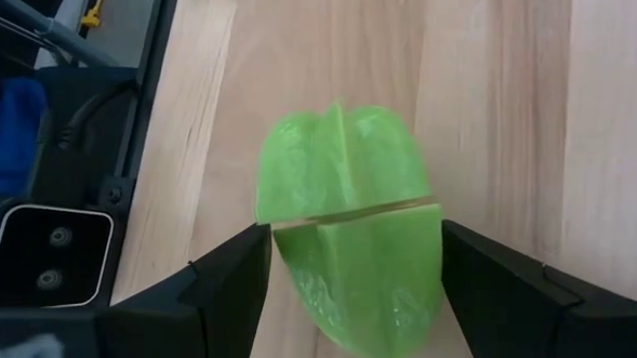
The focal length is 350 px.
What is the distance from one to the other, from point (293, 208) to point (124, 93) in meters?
0.149

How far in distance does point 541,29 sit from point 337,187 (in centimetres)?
8.6

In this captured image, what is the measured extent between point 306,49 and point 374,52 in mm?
31

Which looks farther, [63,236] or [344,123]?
[63,236]

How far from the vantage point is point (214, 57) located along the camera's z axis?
0.168 m

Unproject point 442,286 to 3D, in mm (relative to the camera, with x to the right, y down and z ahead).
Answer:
(35, 30, 99)

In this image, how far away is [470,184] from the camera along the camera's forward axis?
0.366 ft

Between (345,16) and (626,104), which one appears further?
(345,16)

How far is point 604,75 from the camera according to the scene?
0.336ft

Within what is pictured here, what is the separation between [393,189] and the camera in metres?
0.091

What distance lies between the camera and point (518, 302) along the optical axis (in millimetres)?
67

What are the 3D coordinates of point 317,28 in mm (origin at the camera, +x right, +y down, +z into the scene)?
(0, -64, 147)

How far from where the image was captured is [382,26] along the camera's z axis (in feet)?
0.443

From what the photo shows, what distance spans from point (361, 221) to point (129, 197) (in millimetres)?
137

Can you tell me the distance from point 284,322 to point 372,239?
0.197 ft

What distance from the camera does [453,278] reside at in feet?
0.302

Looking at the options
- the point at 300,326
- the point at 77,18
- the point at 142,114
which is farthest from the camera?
the point at 77,18

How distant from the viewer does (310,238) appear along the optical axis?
9.4 centimetres

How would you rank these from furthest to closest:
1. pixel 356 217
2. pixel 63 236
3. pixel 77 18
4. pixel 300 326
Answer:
pixel 77 18, pixel 63 236, pixel 300 326, pixel 356 217

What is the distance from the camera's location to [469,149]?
11.4 cm

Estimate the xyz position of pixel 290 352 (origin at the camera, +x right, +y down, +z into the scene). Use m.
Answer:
(-0.010, 0.062, 0.126)

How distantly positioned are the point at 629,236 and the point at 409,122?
6.9 cm
